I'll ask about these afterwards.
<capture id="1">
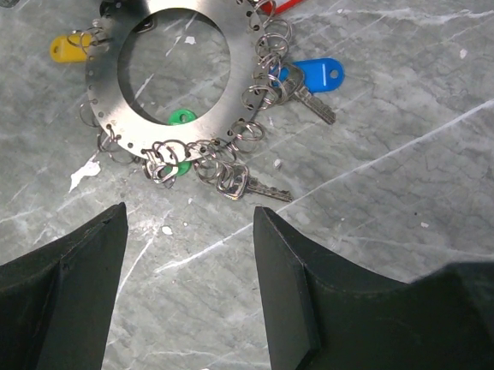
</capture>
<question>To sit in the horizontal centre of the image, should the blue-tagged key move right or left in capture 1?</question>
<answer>left</answer>
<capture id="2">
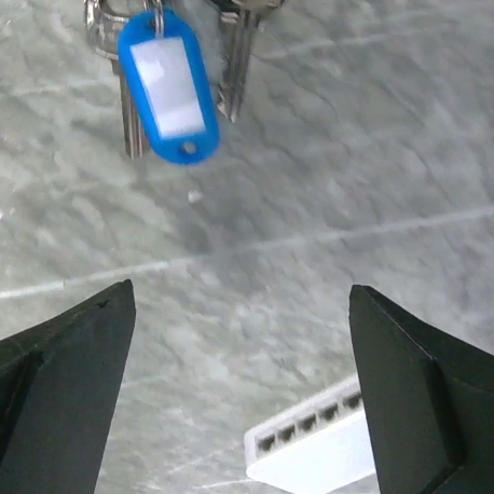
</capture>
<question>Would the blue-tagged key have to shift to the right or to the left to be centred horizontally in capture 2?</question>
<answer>right</answer>
